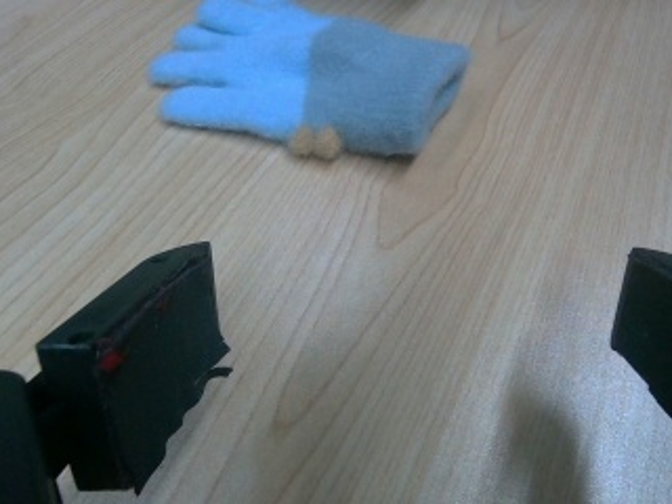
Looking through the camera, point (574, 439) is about 4.0 in away.
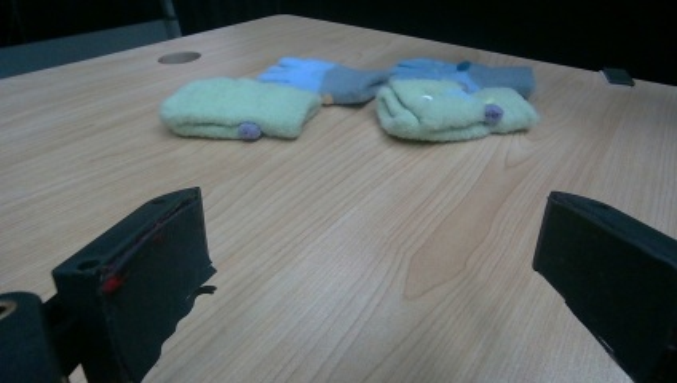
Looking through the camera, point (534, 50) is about 17.4 in away.
